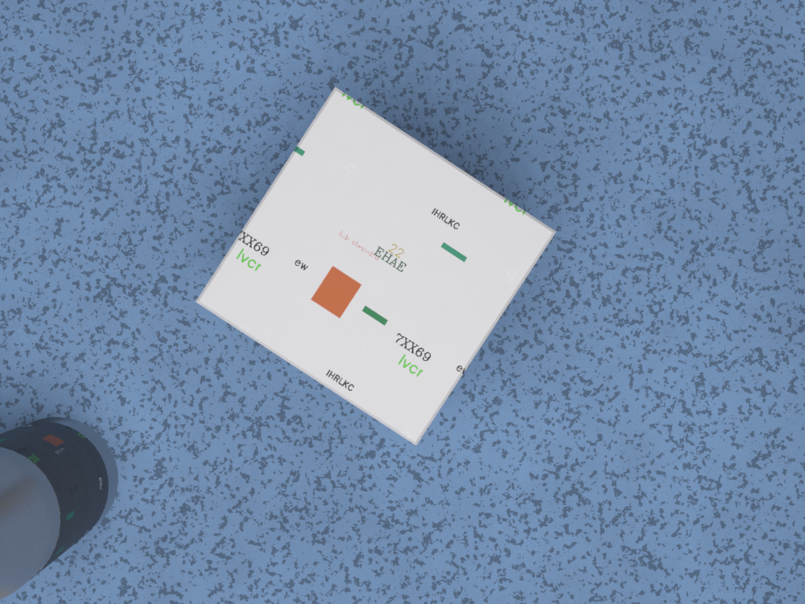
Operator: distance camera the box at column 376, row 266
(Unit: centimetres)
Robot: about 32.2 centimetres
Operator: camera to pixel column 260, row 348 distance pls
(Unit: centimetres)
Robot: about 44.4 centimetres
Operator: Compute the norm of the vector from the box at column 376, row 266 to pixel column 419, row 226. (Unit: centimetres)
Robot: about 1.6 centimetres
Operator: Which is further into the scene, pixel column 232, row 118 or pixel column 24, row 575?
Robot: pixel column 232, row 118
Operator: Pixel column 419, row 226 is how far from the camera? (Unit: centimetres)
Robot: about 32.1 centimetres
